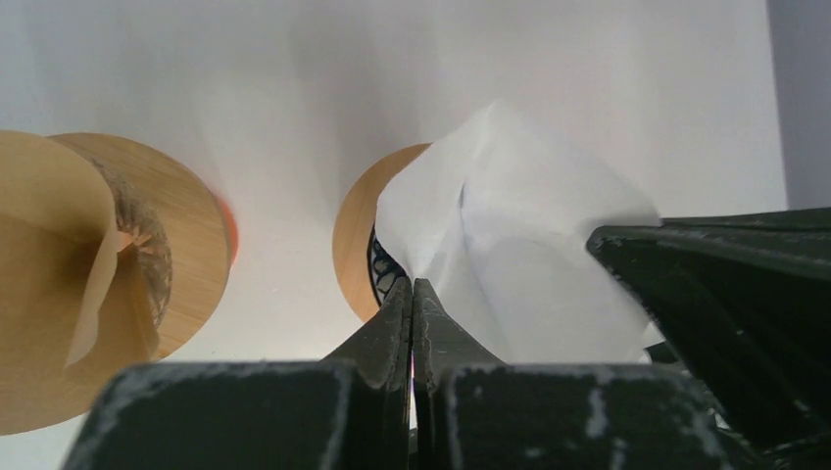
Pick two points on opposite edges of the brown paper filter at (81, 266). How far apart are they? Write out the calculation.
Real span ≈ 8.9 cm
Edges: (81, 158), (81, 412)
Apparent span = 412 - 158 = 254 px
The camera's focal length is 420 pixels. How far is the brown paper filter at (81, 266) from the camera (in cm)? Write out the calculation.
Depth = focal length × real span / apparent span = 420 × 8.9 / 254 = 14.7 cm
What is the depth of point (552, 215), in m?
0.160
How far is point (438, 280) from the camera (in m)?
0.151
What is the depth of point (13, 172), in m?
0.154
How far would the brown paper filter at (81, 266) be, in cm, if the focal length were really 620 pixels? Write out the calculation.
Depth = focal length × real span / apparent span = 620 × 8.9 / 254 = 21.7 cm
